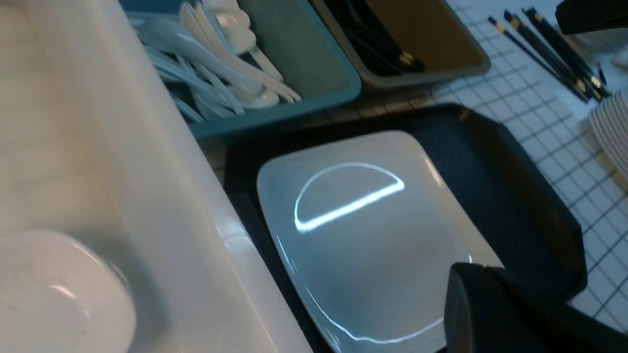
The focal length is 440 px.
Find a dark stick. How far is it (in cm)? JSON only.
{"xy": [570, 86], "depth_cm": 82.3}
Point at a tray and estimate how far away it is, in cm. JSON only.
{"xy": [520, 214], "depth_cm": 57.3}
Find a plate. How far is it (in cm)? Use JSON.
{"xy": [66, 304], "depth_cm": 32.5}
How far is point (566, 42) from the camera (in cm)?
90.1
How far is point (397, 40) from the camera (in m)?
0.689
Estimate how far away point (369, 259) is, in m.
0.449
